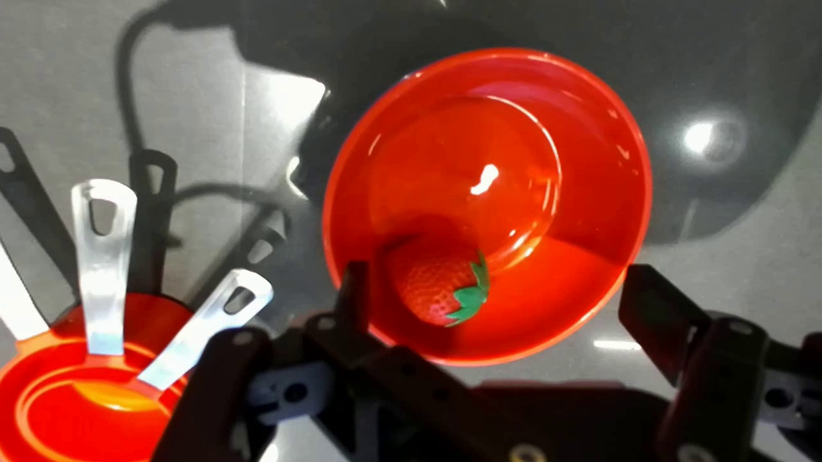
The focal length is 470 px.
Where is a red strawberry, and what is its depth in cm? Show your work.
Position in the image: (438, 278)
Edges: (423, 237), (460, 323)
Size in pixels = sqrt((460 - 423)^2 + (323 - 237)^2) = 94 px
Physical size ≈ 4.2 cm
Depth = focal length * physical size / size in pixels = 470 * 4.2 / 94 = 21.0 cm
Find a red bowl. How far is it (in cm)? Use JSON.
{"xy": [495, 153], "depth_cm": 23.4}
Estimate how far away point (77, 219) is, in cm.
17.7
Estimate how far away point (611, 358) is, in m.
0.293
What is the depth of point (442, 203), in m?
0.240
